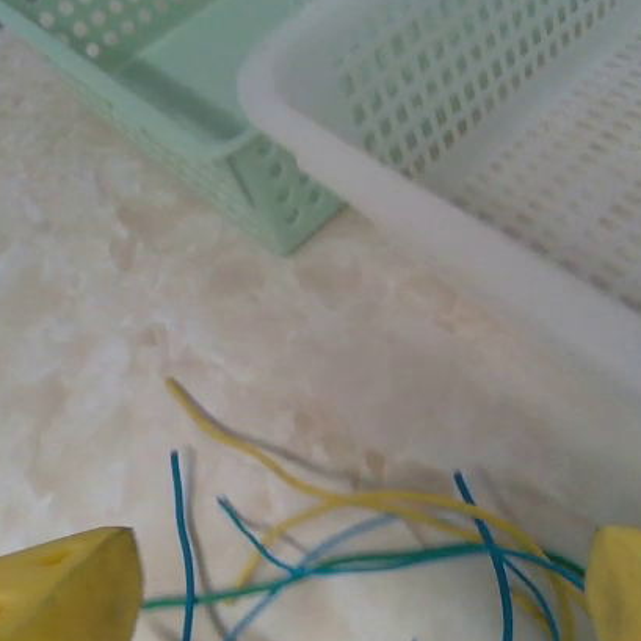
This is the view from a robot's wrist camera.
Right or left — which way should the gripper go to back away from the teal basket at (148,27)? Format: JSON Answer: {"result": "right"}
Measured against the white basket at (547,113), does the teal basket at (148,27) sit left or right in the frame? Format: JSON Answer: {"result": "left"}
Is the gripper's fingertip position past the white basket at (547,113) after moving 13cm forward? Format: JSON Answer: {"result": false}
